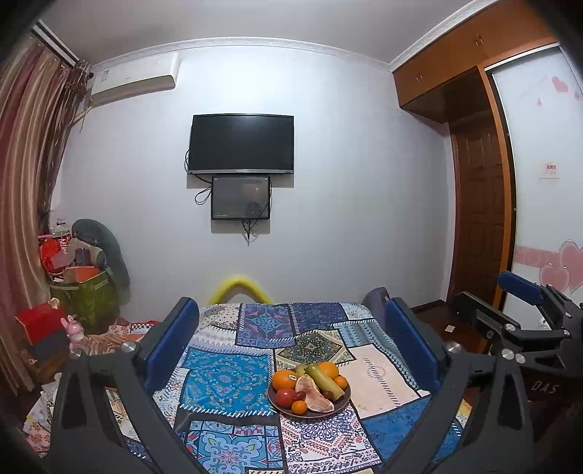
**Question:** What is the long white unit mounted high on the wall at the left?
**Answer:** It is an air conditioner.

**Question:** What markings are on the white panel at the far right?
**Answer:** Pink hearts and a pink band

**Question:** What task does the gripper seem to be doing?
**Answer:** It seems to be reaching toward a dish of fruit, perhaps to pick something up.

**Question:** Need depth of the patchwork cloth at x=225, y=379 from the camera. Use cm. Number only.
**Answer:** 47

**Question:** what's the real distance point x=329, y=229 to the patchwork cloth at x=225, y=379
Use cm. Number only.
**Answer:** 133

